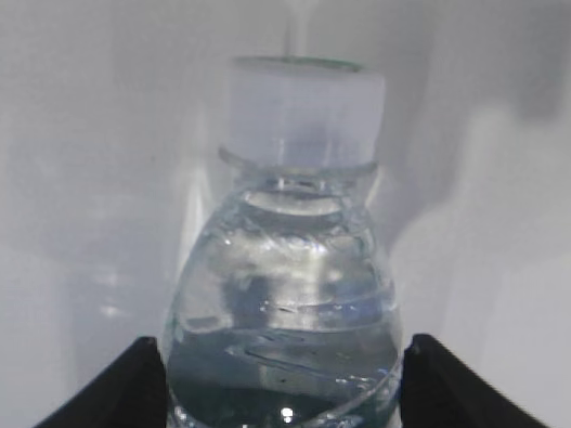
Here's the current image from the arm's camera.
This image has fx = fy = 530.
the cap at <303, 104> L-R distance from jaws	Right by 0.6 centimeters.
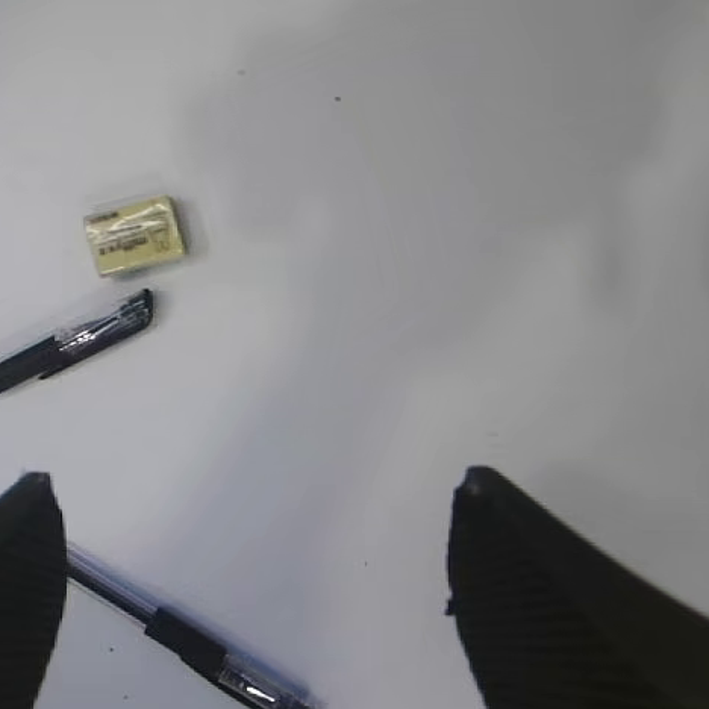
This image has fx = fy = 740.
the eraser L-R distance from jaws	Left by 3.8 centimeters.
